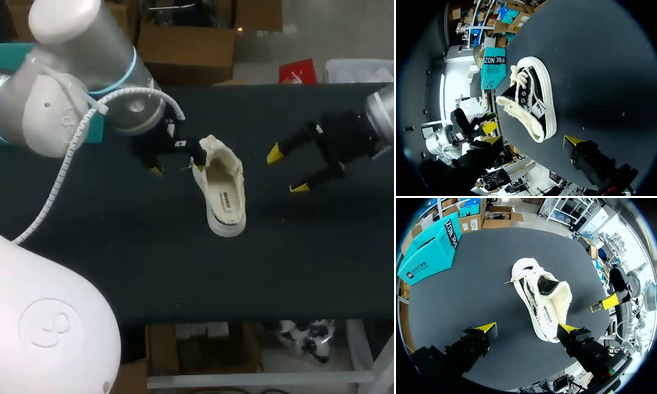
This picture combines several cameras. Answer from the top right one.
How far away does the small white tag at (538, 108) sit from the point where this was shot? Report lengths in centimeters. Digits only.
20.9

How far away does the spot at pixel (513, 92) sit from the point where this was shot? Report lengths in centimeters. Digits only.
19.7

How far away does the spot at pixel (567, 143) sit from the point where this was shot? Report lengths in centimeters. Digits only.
8.7

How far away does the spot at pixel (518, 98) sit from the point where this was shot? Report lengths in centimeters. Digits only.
18.7

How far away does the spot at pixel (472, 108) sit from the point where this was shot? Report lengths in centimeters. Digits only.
258.9

